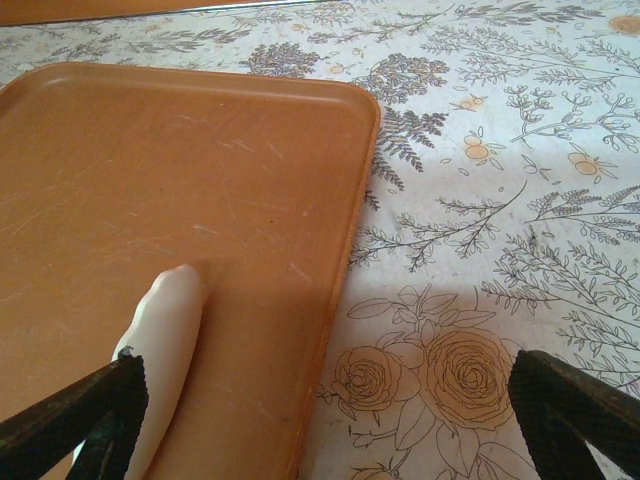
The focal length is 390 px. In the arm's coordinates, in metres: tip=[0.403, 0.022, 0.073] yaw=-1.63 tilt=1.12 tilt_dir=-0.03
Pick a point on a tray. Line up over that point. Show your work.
Tray: at (151, 170)
Where the gripper would land: (340, 429)
Offset right in the picture ≈ -0.105 m
Offset up in the picture ≈ 0.140 m
Picture right, in the arm's axes = (cos(yaw), sin(yaw)) = (cos(-1.63), sin(-1.63)) = (-0.059, -0.998)
Picture up, in the arm's axes = (-sin(yaw), cos(yaw)) = (0.998, -0.059)
Move = offset right × picture right + offset up × picture up = -0.105 × (-0.059, -0.998) + 0.140 × (0.998, -0.059) = (0.146, 0.097) m
Target = tip + move = (0.403, 0.022) + (0.146, 0.097) = (0.549, 0.119) m
Distance to move = √(0.146² + 0.097²) = 0.175 m
Lined up before moving (within 0.02 m)? 0.175 ≥ 0.02, so no
